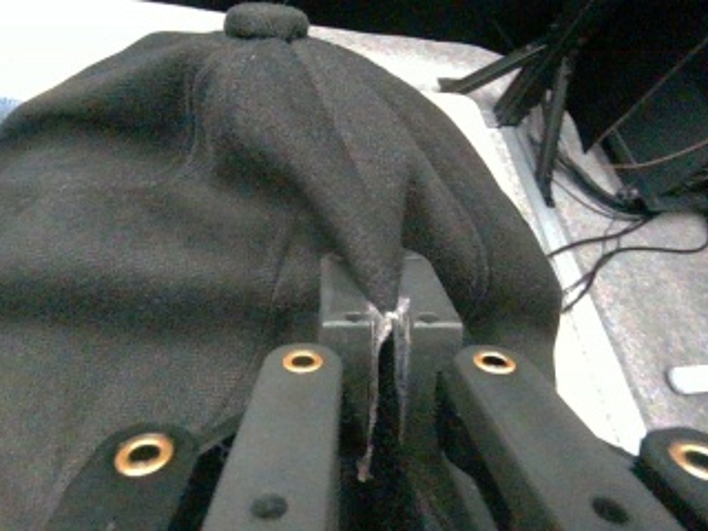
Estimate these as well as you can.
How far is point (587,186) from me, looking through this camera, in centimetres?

163.3 cm

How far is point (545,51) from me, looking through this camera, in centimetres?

148.5 cm

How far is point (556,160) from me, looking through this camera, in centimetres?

164.8 cm

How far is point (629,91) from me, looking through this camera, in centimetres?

138.9 cm

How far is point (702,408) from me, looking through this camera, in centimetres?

135.0 cm

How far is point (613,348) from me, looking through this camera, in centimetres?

136.6 cm

